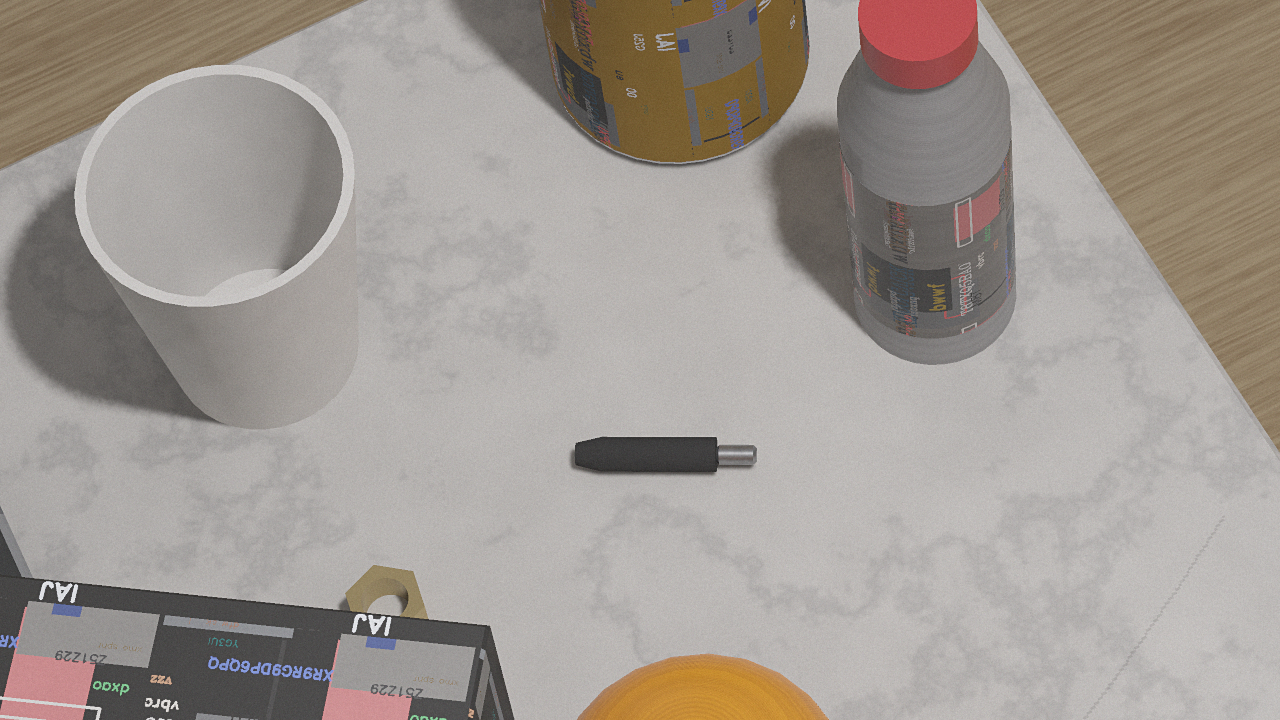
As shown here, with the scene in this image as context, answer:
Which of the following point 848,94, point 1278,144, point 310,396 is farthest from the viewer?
point 1278,144

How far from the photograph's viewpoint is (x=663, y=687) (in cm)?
117.8

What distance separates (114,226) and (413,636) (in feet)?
1.158

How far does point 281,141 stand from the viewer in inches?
50.10

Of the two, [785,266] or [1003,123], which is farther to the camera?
[785,266]

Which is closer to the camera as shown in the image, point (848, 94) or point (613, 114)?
point (848, 94)

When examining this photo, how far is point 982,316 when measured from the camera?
4.194ft

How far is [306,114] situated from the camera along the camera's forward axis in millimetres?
1254

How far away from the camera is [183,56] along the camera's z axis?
2089 mm

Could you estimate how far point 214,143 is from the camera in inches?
50.29

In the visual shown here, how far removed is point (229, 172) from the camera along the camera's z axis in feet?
4.225

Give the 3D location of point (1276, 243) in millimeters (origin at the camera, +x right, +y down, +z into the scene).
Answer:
(270, -49, 1995)

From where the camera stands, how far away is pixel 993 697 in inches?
48.96

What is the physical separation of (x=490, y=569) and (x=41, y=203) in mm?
179

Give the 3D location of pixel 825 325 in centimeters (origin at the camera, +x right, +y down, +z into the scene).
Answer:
(5.1, -1.0, 130.3)

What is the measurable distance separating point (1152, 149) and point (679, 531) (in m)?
0.788

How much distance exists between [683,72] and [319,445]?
144 mm
